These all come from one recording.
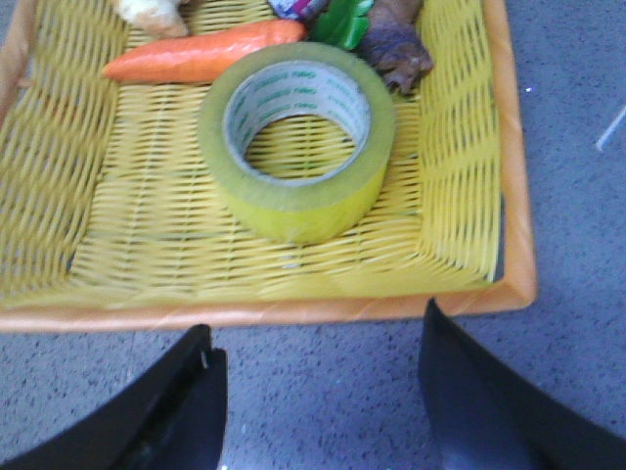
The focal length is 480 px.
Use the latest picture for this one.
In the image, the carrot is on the left.
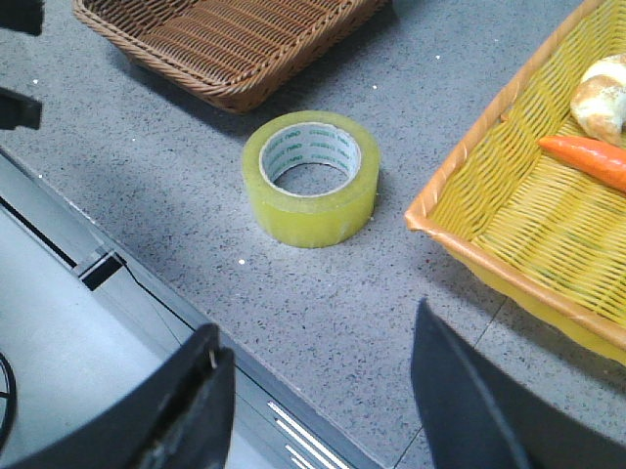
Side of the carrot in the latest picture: right.
